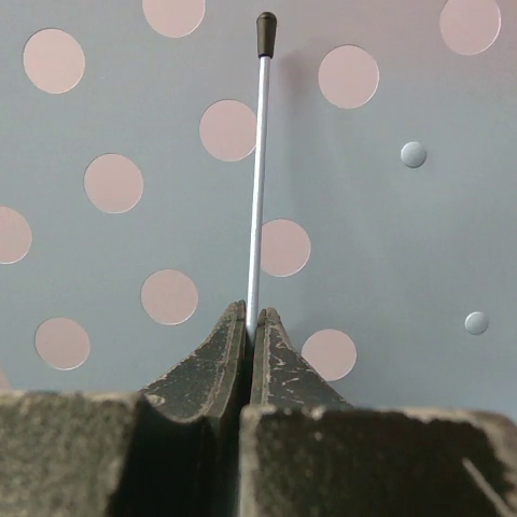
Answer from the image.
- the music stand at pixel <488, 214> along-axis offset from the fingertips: 4 centimetres
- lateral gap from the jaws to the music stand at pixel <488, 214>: 8 centimetres right
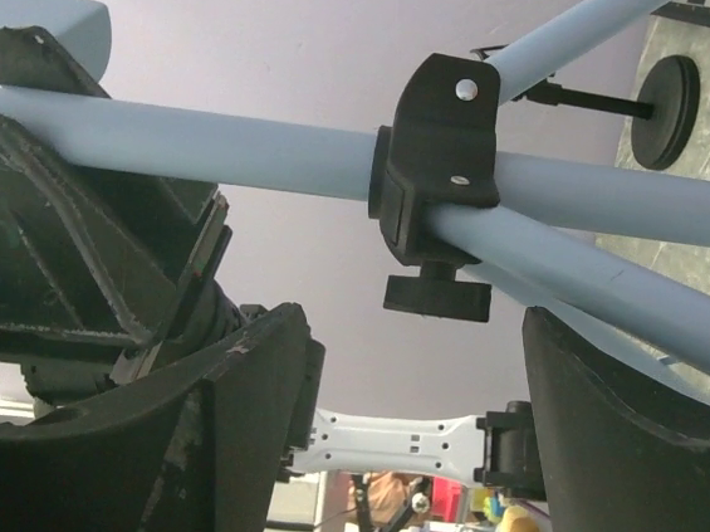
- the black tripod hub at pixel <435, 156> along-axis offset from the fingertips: 2 centimetres
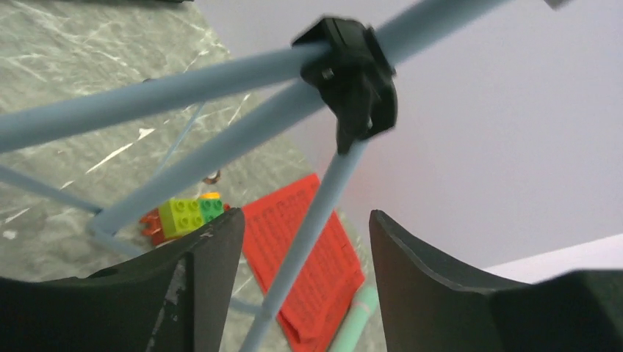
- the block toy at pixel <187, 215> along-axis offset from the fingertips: 8 centimetres
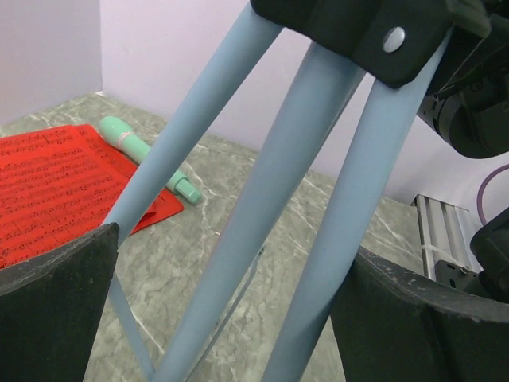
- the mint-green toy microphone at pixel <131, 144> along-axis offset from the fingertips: 32 centimetres
